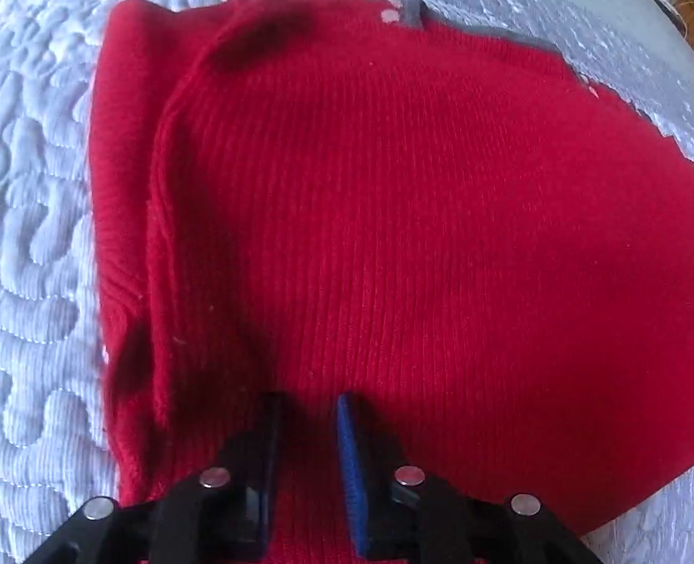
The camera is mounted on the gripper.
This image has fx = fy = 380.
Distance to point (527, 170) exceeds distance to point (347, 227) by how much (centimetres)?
3.3 cm

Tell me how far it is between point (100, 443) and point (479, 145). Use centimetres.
17.9 cm

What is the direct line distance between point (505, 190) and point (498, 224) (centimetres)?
1.8 cm

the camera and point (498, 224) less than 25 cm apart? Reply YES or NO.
YES

